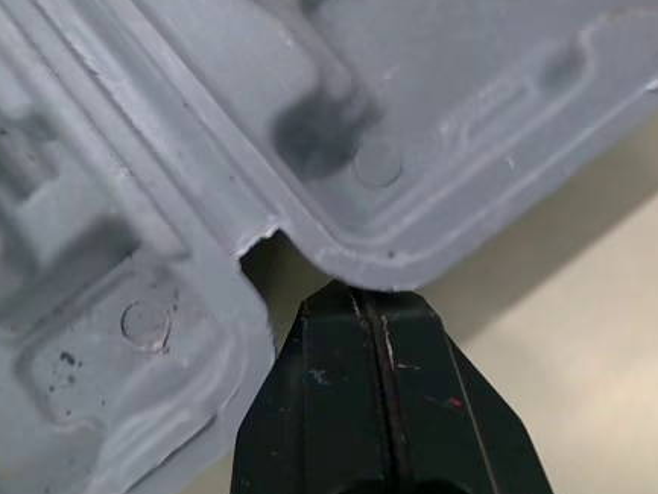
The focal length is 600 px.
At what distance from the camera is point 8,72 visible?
0.087 meters

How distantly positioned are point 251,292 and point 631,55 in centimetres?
6.6

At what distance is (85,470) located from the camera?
89 mm

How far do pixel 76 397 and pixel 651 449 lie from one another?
0.096 metres

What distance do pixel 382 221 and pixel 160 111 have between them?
36 mm

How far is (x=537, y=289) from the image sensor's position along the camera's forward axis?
10.1cm

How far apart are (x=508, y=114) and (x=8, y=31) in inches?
3.03

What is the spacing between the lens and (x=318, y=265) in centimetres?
8.2

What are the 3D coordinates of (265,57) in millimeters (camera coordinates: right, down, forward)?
(-10, -29, 91)

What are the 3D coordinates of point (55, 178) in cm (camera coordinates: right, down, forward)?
(-4.3, -1.1, 9.0)

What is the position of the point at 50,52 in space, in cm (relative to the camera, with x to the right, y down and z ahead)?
(-4.2, -2.9, 8.7)

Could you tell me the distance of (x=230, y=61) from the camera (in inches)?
3.53

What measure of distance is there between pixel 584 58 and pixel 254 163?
0.170 ft

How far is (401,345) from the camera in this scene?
0.074 m

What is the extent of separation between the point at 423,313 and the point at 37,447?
0.214ft

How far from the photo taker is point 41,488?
0.297 ft

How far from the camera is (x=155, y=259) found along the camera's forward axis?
93 mm

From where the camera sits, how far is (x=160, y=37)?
0.088 m
